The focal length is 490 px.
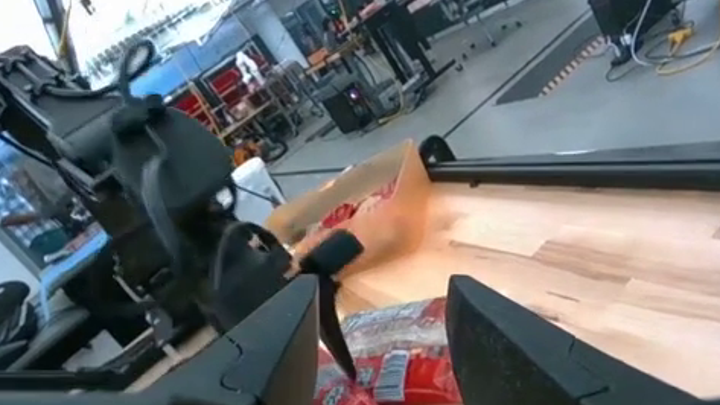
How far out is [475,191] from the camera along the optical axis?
0.615 meters

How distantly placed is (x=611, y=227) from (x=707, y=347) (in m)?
0.147

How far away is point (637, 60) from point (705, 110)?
915 millimetres

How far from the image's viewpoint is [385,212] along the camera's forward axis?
1.837ft

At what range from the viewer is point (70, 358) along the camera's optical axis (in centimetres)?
109.9

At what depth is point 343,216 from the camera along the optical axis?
2.219 feet

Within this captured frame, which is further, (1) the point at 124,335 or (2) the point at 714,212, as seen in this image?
(1) the point at 124,335

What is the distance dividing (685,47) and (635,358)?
118.11 inches

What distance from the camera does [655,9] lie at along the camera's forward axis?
3074mm

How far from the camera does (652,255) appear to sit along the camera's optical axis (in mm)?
365

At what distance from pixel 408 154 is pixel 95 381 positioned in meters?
0.594

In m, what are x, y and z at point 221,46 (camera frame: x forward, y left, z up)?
(4.846, 1.375, 1.540)

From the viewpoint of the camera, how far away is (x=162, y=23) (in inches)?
182.78

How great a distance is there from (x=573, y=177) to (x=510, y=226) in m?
0.077

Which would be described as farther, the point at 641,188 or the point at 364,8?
the point at 364,8

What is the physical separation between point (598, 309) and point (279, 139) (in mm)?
4946

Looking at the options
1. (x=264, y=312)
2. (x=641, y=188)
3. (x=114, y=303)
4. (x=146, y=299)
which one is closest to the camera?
(x=264, y=312)

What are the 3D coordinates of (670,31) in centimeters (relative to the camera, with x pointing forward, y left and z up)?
(296.7, -180.5, 99.7)

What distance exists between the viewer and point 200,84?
4836 millimetres

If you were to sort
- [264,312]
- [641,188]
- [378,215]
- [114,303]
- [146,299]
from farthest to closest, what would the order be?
[114,303] > [146,299] > [378,215] > [641,188] > [264,312]

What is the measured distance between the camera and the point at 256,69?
498.1cm

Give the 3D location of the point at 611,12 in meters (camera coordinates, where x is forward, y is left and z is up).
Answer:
(2.991, -1.476, 1.116)

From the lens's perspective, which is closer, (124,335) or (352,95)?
(124,335)
